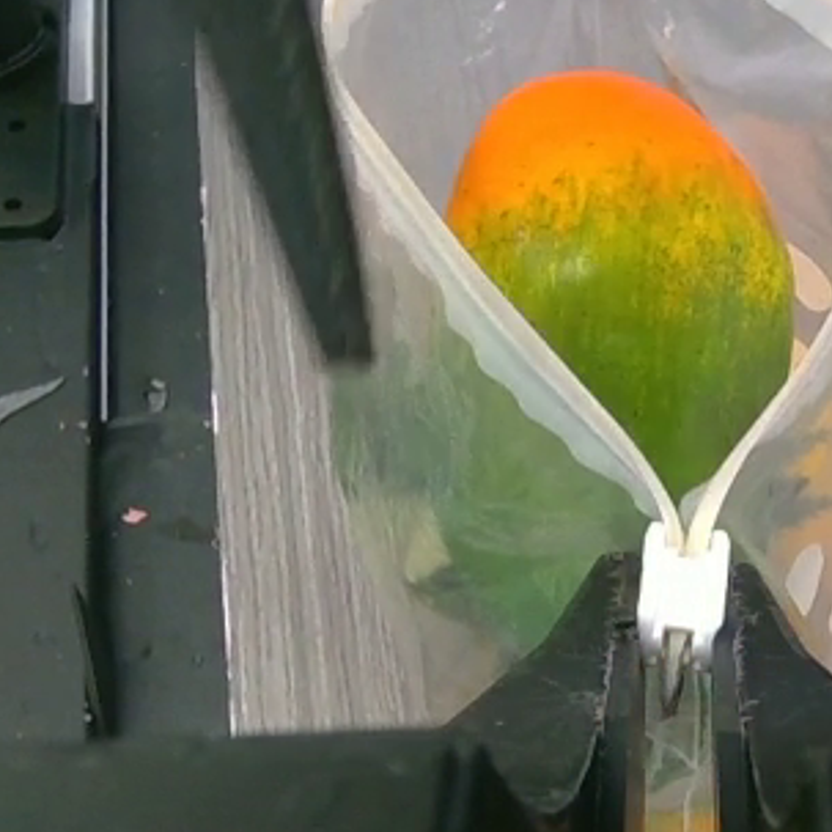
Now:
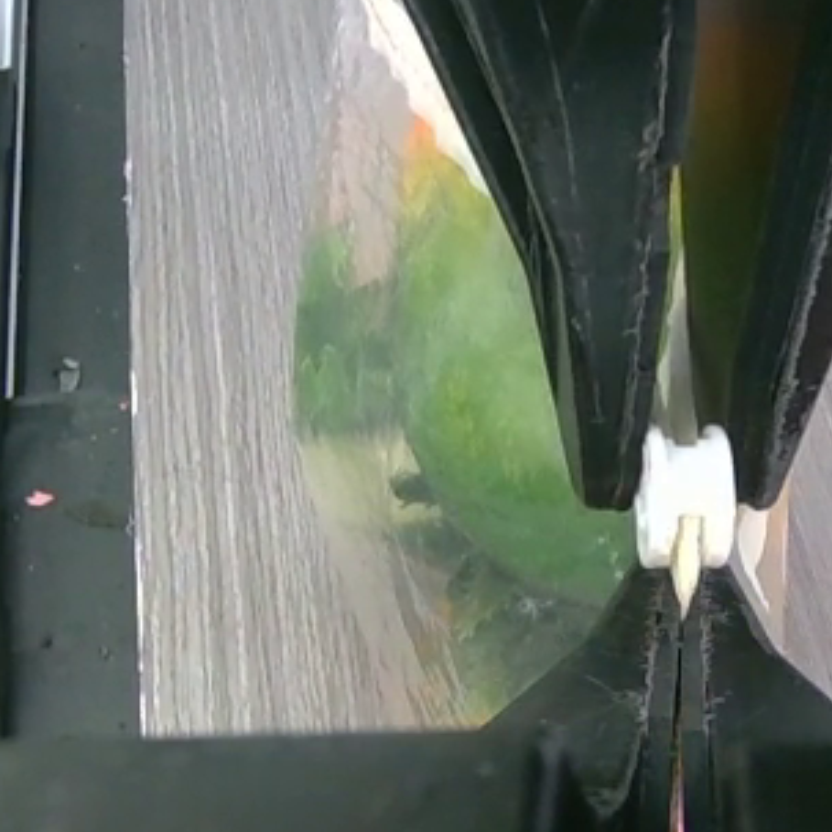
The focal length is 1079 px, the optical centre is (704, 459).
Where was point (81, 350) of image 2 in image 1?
[166, 371]
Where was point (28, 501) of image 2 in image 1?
[124, 518]
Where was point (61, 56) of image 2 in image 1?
[139, 84]
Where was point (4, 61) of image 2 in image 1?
[87, 95]
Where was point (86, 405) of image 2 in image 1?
[173, 423]
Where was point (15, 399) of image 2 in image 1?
[109, 422]
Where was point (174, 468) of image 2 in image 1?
[254, 484]
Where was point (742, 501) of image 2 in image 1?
moved
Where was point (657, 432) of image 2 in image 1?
moved
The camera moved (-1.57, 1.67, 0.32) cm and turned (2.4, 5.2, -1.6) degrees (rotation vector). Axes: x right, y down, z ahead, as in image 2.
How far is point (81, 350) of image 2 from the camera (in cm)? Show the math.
Same point in image 1: (166, 371)
Lens distortion: small
With the camera's turn undone = (166, 371) rotated by (-2.4, -5.2, 1.6) degrees = (42, 396)
Shift in y = 396 - 350 = 46 px
Pixels from centre = 396 - 459 = -63 px
Depth = (focal length × move down - pixels from centre × move ahead) / shift = (1079 × 1.67 - (-63) × 0.32) / 46 = (1801.93 - (-20.16)) / 46 = 1822.09 / 46 = 39.6 cm
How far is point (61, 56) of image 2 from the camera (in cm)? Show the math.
Same point in image 1: (139, 84)
Lens distortion: too large to triangulate
Depth ≈ 44.5 cm
